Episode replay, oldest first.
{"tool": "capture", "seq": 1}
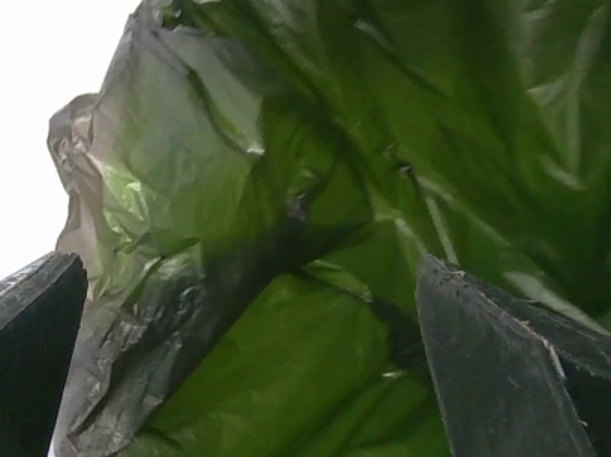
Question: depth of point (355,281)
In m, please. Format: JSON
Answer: {"result_m": 0.279}

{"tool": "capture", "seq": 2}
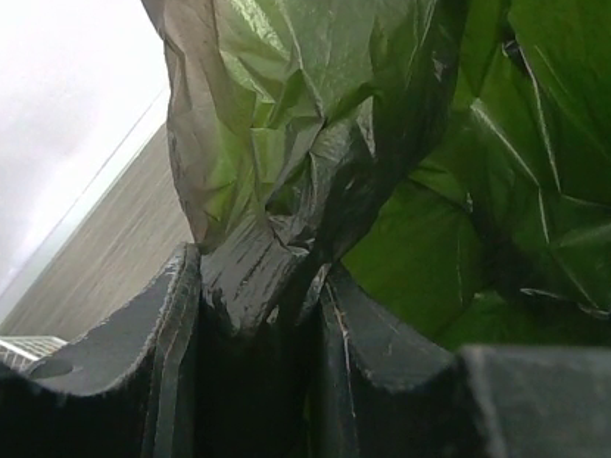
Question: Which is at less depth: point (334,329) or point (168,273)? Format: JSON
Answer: {"result": "point (334,329)"}

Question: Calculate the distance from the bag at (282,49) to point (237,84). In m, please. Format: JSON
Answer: {"result_m": 0.011}

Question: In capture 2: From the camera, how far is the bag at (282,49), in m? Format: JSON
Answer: {"result_m": 0.104}

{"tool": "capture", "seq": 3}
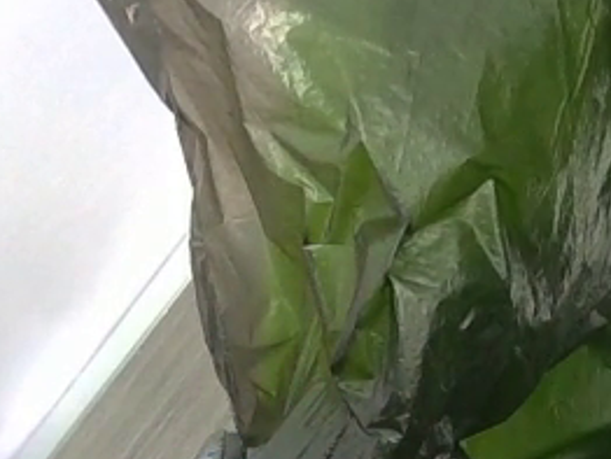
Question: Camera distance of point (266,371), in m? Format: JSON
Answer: {"result_m": 0.115}

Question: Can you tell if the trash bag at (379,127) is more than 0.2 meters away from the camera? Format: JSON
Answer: {"result": false}

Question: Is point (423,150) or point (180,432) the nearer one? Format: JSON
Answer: {"result": "point (423,150)"}

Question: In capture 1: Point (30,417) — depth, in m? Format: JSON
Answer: {"result_m": 0.112}

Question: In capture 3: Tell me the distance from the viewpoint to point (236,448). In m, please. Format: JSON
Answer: {"result_m": 0.128}

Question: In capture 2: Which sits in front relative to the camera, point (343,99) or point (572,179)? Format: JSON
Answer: {"result": "point (343,99)"}

